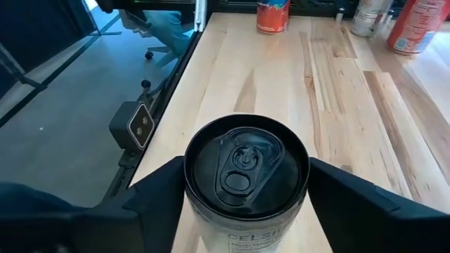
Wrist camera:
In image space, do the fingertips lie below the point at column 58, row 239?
No
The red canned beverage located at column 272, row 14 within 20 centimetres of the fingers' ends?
No
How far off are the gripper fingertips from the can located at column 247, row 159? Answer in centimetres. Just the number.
1.1
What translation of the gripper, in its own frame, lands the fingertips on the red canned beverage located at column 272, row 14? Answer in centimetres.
right 7.6 / up 10.7 / forward 41.7
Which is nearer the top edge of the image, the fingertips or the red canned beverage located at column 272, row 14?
The red canned beverage located at column 272, row 14
